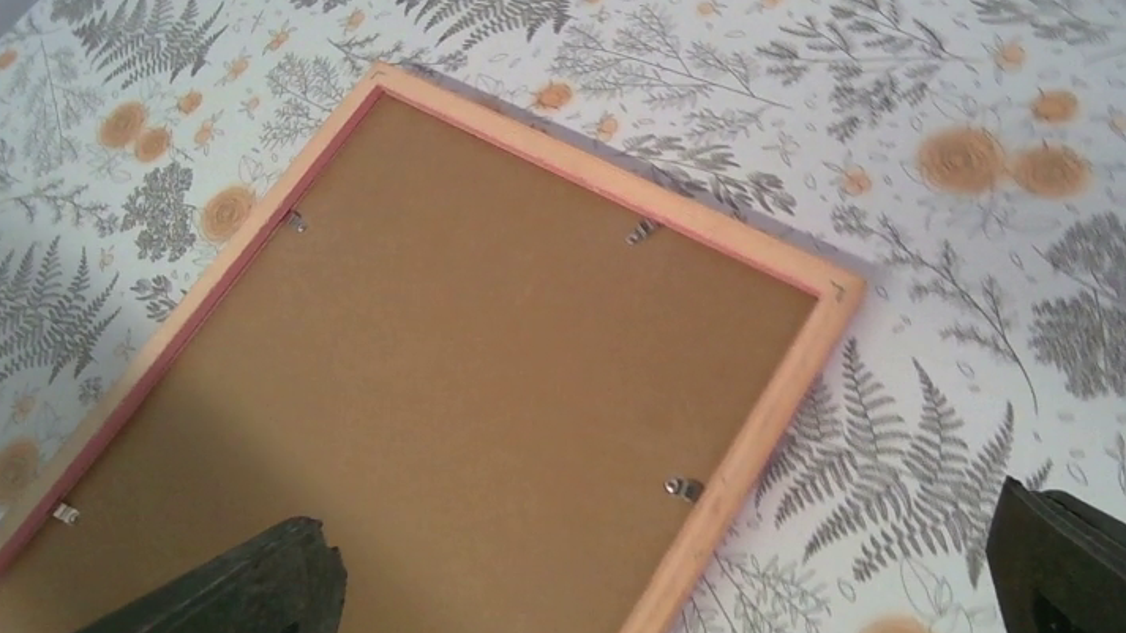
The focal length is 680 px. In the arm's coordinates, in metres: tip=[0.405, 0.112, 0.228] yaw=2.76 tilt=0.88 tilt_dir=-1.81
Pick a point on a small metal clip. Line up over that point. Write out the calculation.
Small metal clip: pixel (681, 486)
Spot straight below the gripper: (759, 597)
Error right in the picture ≈ -0.031 m
Error up in the picture ≈ 0.046 m
Picture right, in the arm's axes = (cos(yaw), sin(yaw)) = (cos(2.76), sin(2.76)) = (-0.928, 0.372)
Picture up, in the arm's axes = (-sin(yaw), cos(yaw)) = (-0.372, -0.928)
Move = error right × picture right + error up × picture up = -0.031 × (-0.928, 0.372) + 0.046 × (-0.372, -0.928) = (0.012, -0.054) m
Target = tip + move = (0.405, 0.112) + (0.012, -0.054) = (0.417, 0.058) m
Length of the move = √(0.012² + (-0.054)²) = 0.055 m
Lined up before the move (within 0.02 m)? 0.055 ≥ 0.02, so no
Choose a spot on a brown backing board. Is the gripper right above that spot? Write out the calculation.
Brown backing board: pixel (457, 373)
Spot straight below the gripper: (759, 597)
Error right in the picture ≈ -0.149 m
Error up in the picture ≈ 0.109 m
Picture right, in the arm's axes = (cos(yaw), sin(yaw)) = (cos(2.76), sin(2.76)) = (-0.928, 0.372)
Picture up, in the arm's axes = (-sin(yaw), cos(yaw)) = (-0.372, -0.928)
Move = error right × picture right + error up × picture up = -0.149 × (-0.928, 0.372) + 0.109 × (-0.372, -0.928) = (0.098, -0.157) m
Target = tip + move = (0.405, 0.112) + (0.098, -0.157) = (0.503, -0.045) m
Length of the move = √(0.098² + (-0.157)²) = 0.185 m
Lined up (within 0.02 m)? 0.185 ≥ 0.02, so no
